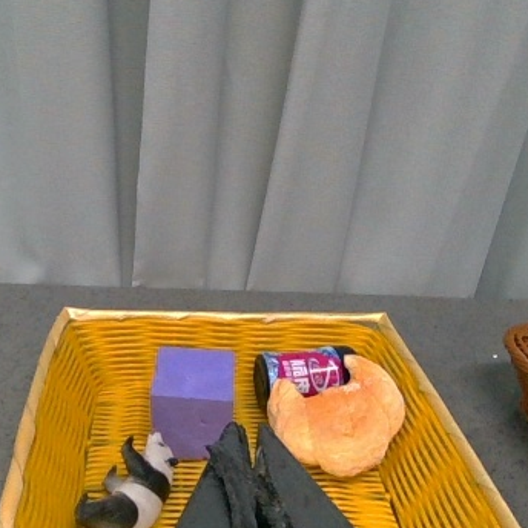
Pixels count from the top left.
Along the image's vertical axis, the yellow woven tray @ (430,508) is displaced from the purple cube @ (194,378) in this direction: down.
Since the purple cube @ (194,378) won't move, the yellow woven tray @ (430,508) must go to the left in the image to meet it.
